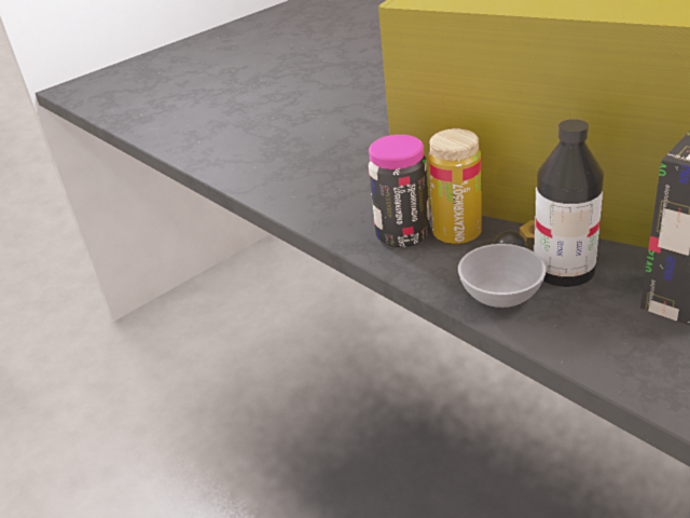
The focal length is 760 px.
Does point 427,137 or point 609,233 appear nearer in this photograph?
point 609,233

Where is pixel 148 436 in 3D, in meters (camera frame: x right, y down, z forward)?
(-0.414, 0.374, 1.595)

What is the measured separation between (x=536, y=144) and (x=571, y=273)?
166 mm

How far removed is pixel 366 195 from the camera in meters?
1.086

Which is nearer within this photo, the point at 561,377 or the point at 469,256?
the point at 561,377

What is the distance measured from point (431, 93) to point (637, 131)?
9.84 inches

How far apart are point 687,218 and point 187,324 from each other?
4.545 feet

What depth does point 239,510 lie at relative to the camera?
4.638ft

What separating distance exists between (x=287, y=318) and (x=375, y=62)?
0.677 m

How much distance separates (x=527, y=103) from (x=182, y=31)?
1.123 metres

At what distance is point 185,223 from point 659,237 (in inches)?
56.02

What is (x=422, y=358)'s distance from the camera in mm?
1695

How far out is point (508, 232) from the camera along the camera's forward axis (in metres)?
0.898

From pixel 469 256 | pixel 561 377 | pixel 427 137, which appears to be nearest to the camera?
pixel 561 377

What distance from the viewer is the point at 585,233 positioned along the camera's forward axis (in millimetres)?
827

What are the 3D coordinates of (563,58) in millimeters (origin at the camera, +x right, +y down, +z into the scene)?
(241, -221, 835)

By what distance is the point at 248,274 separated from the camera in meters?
2.041

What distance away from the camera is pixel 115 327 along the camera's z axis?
1916 mm

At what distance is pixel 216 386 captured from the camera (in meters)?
1.696

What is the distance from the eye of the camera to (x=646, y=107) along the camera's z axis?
0.817 metres

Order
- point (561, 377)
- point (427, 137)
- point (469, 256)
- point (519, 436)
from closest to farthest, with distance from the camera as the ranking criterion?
1. point (561, 377)
2. point (469, 256)
3. point (427, 137)
4. point (519, 436)

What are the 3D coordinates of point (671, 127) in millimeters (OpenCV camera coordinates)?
(351, -141, 816)

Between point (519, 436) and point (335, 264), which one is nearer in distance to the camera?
point (335, 264)
